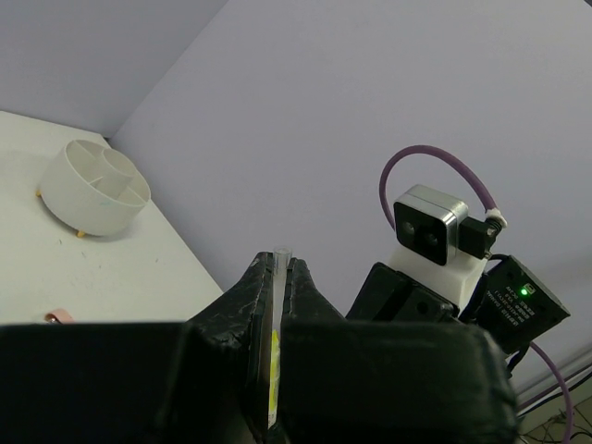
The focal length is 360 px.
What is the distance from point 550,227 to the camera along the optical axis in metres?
0.64

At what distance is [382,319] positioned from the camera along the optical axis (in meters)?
0.23

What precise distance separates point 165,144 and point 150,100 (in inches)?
4.45

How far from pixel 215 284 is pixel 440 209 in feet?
2.12

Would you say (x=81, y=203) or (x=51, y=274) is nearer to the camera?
(x=51, y=274)

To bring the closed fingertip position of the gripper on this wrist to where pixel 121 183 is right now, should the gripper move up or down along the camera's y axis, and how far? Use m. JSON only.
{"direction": "up", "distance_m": 0.083}

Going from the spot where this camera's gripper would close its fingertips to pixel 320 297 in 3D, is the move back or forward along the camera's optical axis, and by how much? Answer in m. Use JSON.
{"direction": "back", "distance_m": 0.050}

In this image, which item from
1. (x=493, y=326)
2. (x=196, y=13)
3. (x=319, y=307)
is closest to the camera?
(x=319, y=307)

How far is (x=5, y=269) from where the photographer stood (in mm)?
436

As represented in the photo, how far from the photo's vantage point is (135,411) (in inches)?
1.22

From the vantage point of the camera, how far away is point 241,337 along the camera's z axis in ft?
0.23

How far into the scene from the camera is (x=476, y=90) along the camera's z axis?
2.175 feet

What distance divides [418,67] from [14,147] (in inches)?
28.72

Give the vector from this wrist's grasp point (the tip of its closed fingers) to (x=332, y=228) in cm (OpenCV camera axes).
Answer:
(8.2, -1.1, 61.3)

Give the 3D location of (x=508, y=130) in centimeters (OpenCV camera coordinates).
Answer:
(38.4, -17.1, 65.1)

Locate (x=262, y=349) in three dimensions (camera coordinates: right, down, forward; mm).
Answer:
(-9, 32, 95)

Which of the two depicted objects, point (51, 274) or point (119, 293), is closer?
point (51, 274)

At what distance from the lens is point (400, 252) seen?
0.833 ft

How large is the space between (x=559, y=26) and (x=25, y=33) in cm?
87.8

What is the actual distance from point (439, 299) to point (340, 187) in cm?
55.0

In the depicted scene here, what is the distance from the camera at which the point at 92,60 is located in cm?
68.4

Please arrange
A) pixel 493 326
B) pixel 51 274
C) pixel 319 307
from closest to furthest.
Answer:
pixel 319 307 → pixel 493 326 → pixel 51 274

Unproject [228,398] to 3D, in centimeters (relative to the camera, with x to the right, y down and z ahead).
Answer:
(-1.1, 2.8, 5.8)

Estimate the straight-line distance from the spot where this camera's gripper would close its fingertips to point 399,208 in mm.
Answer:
115

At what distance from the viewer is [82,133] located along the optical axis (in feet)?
2.61

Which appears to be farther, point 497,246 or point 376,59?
point 376,59

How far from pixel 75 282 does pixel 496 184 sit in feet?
2.34
